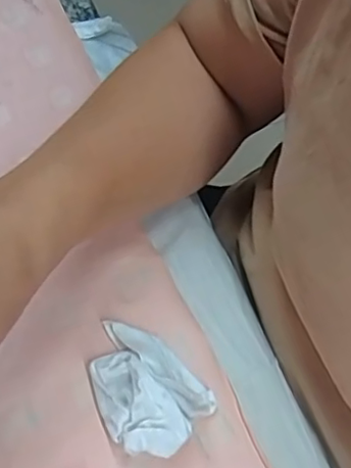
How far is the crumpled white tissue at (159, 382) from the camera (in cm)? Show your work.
Edge pixels: (104, 320), (200, 419)
Physical size ≈ 6.9 cm
Size in the image = √((200 - 104)² + (419 - 320)²) = 138 px
Focal length ≈ 610 px
Depth = focal length · physical size / size in the image = 610 · 6.9 / 138 = 30.5 cm
